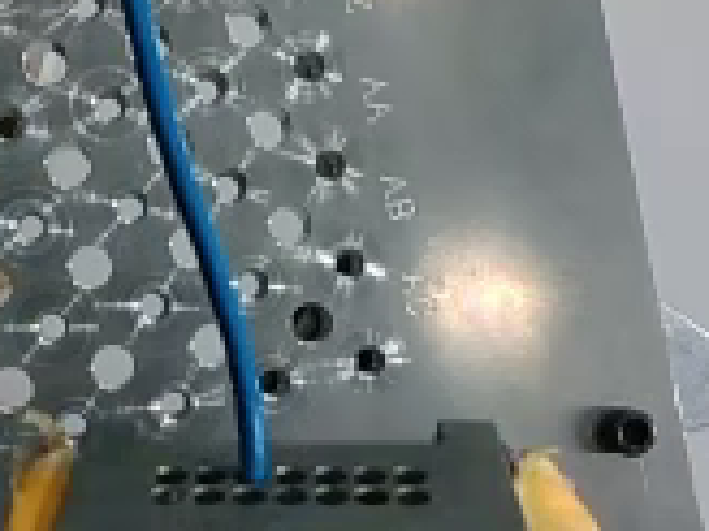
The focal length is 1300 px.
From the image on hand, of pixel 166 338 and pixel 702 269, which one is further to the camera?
pixel 702 269

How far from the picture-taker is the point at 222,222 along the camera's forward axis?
254 millimetres

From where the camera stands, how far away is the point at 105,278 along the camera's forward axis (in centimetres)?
24.9

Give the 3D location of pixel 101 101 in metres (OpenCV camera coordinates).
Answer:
(-0.049, -0.032, 0.253)

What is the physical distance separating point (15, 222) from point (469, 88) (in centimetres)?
9.4

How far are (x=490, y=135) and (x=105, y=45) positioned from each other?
0.078 metres

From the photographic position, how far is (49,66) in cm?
25.0

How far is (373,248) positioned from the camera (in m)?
0.260

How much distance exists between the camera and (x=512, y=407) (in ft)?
0.871

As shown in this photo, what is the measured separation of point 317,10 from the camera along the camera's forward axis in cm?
25.9

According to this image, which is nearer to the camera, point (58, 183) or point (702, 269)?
point (58, 183)

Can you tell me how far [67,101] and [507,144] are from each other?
88 mm

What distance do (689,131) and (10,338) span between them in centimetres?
15.2

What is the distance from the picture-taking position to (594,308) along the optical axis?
269 millimetres

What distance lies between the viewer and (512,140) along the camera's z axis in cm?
26.6

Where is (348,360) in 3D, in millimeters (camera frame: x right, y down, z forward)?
(-1, 19, 258)

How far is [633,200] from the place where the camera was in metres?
0.271

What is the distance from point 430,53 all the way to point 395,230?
0.118 feet

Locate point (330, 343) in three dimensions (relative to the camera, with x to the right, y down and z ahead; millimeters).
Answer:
(-5, 15, 258)
